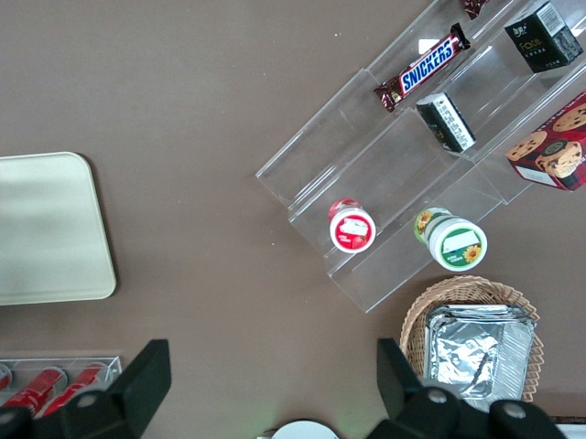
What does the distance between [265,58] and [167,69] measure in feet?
0.50

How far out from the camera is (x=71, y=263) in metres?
0.64

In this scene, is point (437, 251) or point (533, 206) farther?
point (533, 206)

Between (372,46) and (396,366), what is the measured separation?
51.9 cm

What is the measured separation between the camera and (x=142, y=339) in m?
0.68

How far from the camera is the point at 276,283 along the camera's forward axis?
0.64 m

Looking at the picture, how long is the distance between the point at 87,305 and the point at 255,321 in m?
0.31

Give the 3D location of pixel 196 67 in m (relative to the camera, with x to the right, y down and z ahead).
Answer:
(-0.154, -0.227, 0.551)

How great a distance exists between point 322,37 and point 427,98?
20.0 centimetres

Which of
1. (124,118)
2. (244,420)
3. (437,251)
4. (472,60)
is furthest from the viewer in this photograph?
(244,420)

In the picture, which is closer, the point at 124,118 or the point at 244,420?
the point at 124,118

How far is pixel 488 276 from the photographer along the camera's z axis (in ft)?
2.04

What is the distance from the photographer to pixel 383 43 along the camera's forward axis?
53.3 cm

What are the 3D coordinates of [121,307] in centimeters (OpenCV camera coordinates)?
(-32.2, 16.6, 66.4)

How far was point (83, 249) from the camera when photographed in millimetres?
634

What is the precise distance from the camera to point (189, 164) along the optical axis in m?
0.59

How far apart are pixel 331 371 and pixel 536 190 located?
46.7cm

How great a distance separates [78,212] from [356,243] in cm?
49.1

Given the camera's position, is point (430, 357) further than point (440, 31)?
Yes

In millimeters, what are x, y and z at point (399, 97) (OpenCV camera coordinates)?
(132, -157, 478)

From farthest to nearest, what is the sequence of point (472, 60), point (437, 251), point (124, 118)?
point (124, 118) > point (472, 60) > point (437, 251)

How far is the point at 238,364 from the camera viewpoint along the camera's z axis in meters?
0.68

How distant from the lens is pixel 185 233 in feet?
2.04
